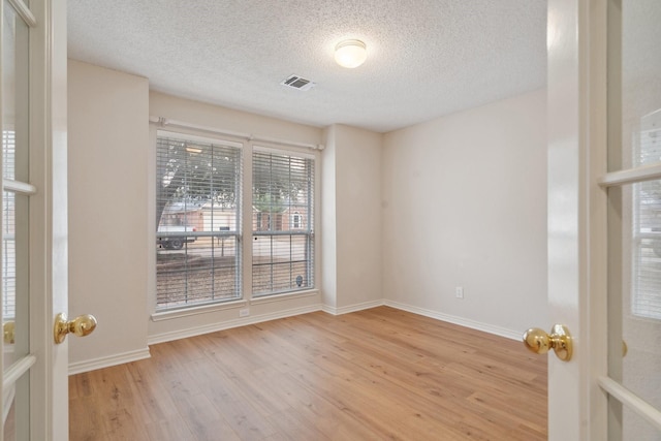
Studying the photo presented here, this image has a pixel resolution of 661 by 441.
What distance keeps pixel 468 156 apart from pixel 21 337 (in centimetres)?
387

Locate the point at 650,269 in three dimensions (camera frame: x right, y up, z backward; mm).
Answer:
(561, -85, -576)

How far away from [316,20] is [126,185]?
81.0 inches

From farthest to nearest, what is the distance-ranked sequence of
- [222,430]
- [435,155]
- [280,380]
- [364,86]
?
[435,155] → [364,86] → [280,380] → [222,430]

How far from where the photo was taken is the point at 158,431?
73.1 inches

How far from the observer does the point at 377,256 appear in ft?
15.4

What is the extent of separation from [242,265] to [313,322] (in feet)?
3.50

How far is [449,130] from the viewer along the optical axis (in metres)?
3.88

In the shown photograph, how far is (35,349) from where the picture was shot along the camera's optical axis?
26.0 inches

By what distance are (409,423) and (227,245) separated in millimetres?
2591

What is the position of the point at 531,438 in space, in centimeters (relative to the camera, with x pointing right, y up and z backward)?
(108, -117, -177)

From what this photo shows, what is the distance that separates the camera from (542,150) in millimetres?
3072

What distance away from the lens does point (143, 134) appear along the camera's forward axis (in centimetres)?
290

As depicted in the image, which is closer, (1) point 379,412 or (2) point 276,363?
(1) point 379,412

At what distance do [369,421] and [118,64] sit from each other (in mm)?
3195

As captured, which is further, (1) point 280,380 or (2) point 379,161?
(2) point 379,161

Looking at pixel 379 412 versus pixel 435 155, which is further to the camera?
pixel 435 155

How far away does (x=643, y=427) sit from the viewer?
558 mm

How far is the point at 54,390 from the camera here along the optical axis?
713 millimetres

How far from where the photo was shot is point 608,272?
24.2 inches

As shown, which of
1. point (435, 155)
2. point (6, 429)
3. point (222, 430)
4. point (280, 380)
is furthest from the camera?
point (435, 155)

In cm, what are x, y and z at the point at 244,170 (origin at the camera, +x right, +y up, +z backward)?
(-99, 57, -376)

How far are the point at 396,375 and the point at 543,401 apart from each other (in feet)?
3.16
